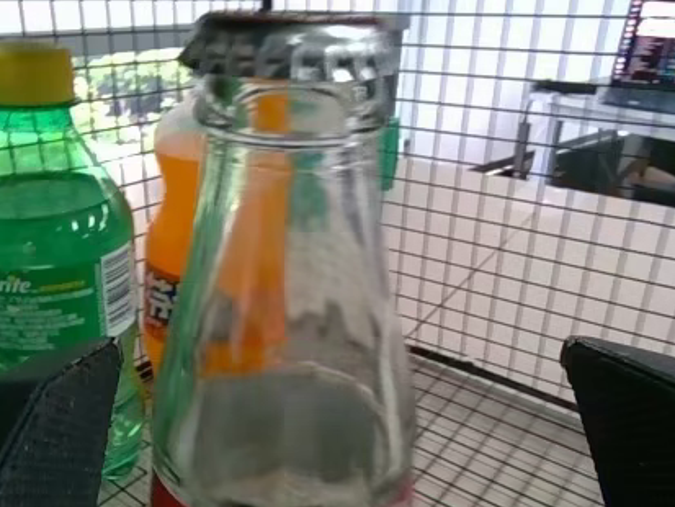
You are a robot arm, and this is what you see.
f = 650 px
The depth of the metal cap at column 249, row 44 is 90 mm.
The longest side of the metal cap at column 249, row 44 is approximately 31 mm.
